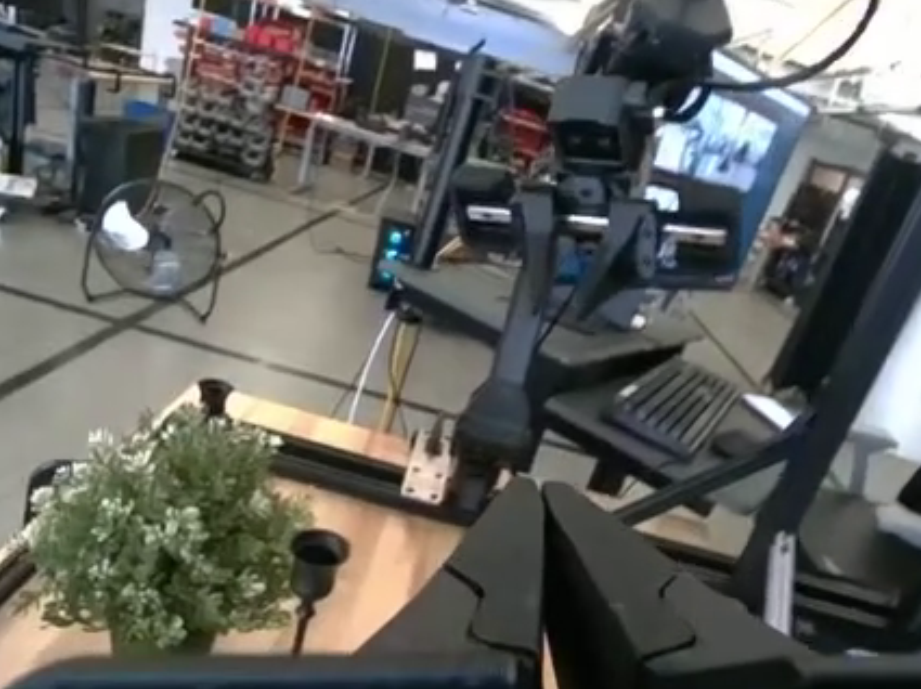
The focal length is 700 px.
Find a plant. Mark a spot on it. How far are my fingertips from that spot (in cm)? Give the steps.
Where the fingertips would meet: pixel (541, 511), depth ≈ 11.0 cm
Plant: pixel (159, 534), depth ≈ 40.8 cm
Ahead = object depth − fingertip depth = 40.8 − 11.0 = 29.8 cm
Right of the fingertips ≈ -19.5 cm
Down from the fingertips ≈ 6.6 cm
Total distance = √(ahead² + right² + down²) = √(29.8² + (-19.5)² + 6.6²) = 36.2 cm
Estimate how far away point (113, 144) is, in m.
3.04
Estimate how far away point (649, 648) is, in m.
0.06
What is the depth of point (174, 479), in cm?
40.5
